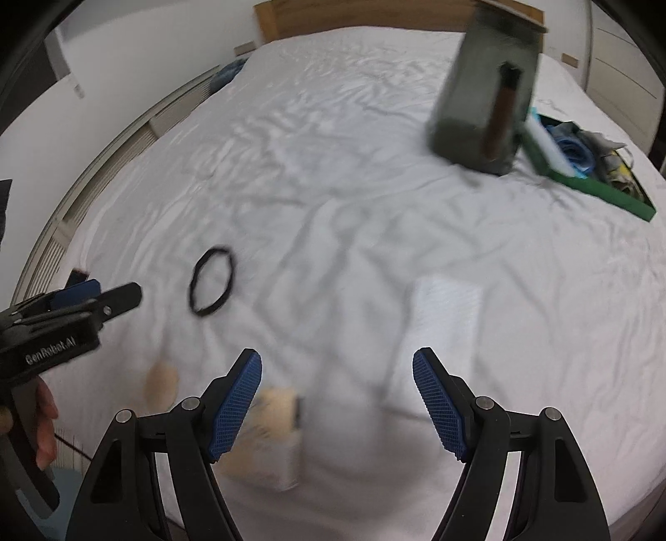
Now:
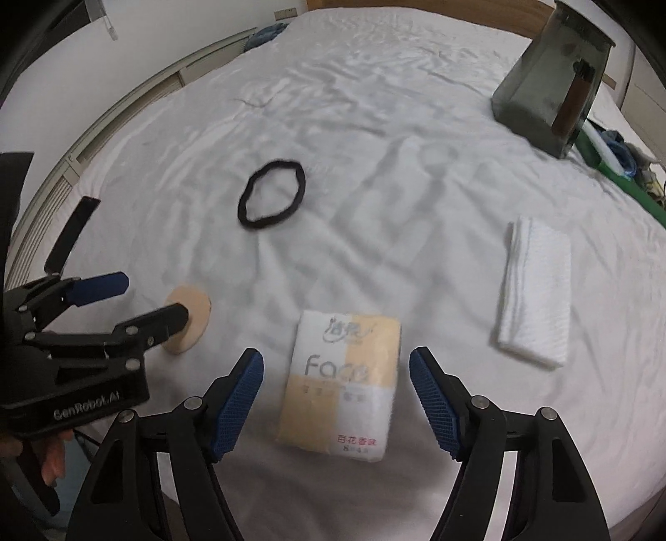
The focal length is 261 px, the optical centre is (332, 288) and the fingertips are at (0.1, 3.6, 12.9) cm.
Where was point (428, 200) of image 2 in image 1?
[332, 275]
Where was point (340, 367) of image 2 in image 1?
[251, 428]
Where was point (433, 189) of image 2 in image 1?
[337, 262]
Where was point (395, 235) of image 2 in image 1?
[301, 314]
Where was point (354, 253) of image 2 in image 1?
[269, 333]
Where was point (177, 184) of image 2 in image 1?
[144, 269]
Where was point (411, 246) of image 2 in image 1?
[312, 324]
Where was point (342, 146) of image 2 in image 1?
[266, 225]
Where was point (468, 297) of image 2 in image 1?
[358, 366]
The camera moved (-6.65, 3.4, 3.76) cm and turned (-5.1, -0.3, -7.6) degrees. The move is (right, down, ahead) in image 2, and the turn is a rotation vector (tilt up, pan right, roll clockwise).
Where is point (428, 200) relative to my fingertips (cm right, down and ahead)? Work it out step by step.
In image 1: (332, 275)
Lens distortion: too large to triangulate
Estimated depth ~ 17.1 cm
Right of the camera ~ 6.9 cm
Down from the camera ~ -6.3 cm
From the fingertips = (right, down, depth) - fingertips = (6.9, -6.3, 17.1) - (0.1, 3.6, 12.9) = (6.8, -9.9, 4.2) cm
Between the fingers? no
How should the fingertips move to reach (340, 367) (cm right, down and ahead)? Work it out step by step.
In image 1: (251, 428)
Lens distortion: too large to triangulate
Estimated depth ~ 12.6 cm
Right of the camera ~ 0.4 cm
Down from the camera ~ 4.0 cm
From the fingertips = (right, down, depth) - fingertips = (0.4, 4.0, 12.6) - (0.1, 3.6, 12.9) = (0.3, 0.4, -0.3) cm
Between the fingers? yes
